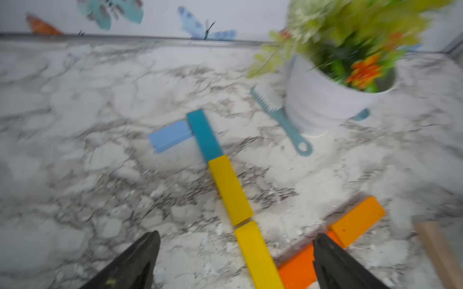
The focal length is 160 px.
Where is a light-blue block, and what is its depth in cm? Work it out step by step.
Pixel: (170, 135)
Opposite edges: (165, 126), (175, 144)
Span in the image = √((175 − 165)² + (144 − 126)²) = 21 px
Real span ≈ 3.1 cm
Depth = focal length × real span ÷ span in the image = 160 × 3.1 ÷ 21 = 23.6 cm
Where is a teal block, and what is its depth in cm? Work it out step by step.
Pixel: (204, 135)
Opposite edges: (193, 111), (215, 158)
Span in the image = √((215 − 193)² + (158 − 111)²) = 52 px
Real span ≈ 8.6 cm
Depth = focal length × real span ÷ span in the image = 160 × 8.6 ÷ 52 = 26.5 cm
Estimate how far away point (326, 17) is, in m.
0.17
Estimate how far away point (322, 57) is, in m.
0.20
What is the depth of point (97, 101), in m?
0.28
